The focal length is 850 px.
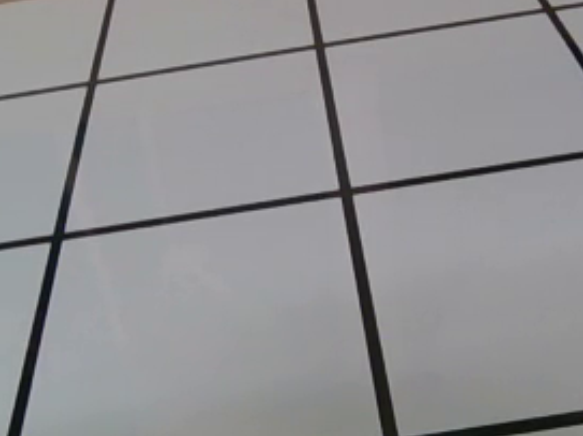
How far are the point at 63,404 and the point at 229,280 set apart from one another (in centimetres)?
6.1

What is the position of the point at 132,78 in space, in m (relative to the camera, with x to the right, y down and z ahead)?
(-0.069, -0.061, 0.369)

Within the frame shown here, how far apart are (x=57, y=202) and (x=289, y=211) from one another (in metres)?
0.09

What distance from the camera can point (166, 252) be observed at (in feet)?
0.92

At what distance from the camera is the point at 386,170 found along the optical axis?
0.30m

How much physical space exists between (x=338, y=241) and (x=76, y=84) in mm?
162

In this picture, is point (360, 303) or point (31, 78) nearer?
point (360, 303)

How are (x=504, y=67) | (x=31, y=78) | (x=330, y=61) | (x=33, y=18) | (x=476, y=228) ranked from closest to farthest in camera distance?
(x=476, y=228)
(x=504, y=67)
(x=330, y=61)
(x=31, y=78)
(x=33, y=18)

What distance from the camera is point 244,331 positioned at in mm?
251

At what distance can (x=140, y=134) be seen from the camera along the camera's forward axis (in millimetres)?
336

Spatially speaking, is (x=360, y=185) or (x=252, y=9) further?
(x=252, y=9)

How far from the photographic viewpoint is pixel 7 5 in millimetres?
443

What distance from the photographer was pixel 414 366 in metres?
0.23

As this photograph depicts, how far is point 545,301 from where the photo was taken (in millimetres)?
243

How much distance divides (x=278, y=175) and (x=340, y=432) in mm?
111

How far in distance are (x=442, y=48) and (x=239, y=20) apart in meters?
0.10

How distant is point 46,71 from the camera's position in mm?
385

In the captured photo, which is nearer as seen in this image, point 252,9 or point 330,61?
point 330,61

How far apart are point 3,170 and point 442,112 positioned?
17.0 centimetres

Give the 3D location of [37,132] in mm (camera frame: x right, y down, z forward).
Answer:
(-104, -35, 348)

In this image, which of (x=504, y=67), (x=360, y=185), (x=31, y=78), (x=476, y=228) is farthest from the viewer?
(x=31, y=78)

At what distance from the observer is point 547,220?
267mm

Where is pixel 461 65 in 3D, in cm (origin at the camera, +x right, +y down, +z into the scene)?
(6.9, -6.2, 34.1)
